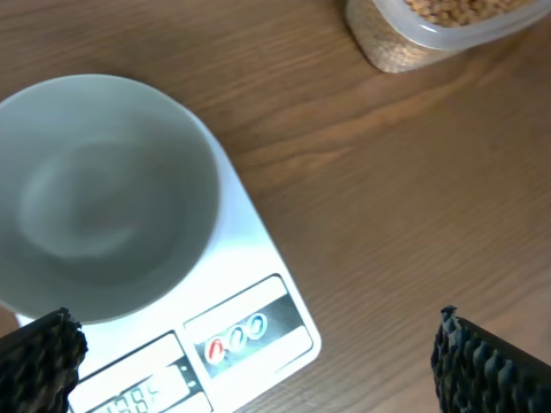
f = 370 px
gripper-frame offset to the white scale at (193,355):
40 millimeters left, 106 millimeters down and 90 millimeters forward
